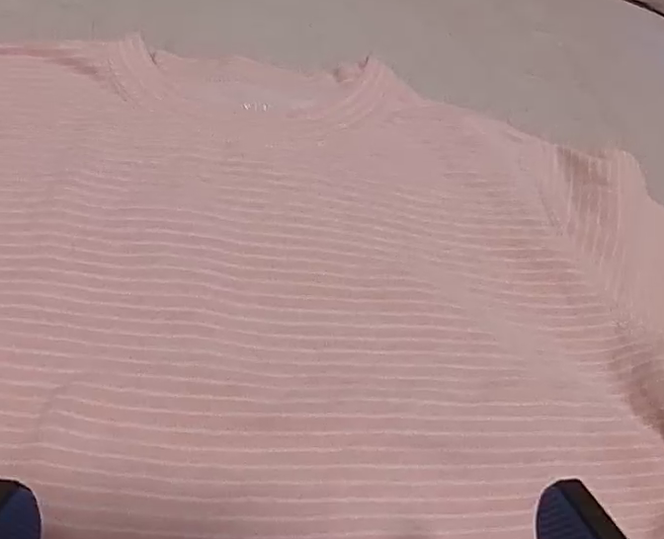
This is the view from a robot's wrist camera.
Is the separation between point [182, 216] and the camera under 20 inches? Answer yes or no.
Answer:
Yes
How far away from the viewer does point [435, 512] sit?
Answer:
About 6.9 inches
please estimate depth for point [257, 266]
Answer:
About 8.6 inches
